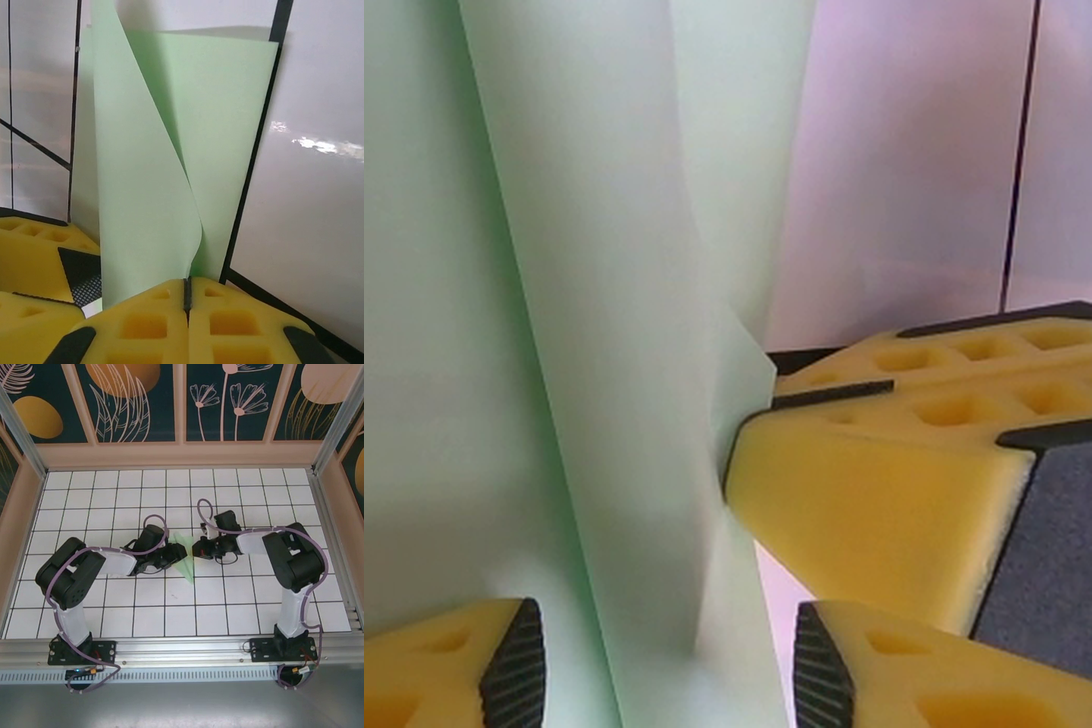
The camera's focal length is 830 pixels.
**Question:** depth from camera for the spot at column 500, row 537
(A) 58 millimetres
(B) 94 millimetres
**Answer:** (B) 94 millimetres

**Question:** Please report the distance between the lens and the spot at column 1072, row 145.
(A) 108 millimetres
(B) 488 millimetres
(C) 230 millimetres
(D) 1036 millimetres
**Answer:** (C) 230 millimetres

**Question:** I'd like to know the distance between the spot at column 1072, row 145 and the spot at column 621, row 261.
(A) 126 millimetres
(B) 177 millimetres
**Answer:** (B) 177 millimetres

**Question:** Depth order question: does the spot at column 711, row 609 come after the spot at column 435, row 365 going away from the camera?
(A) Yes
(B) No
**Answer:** (A) Yes

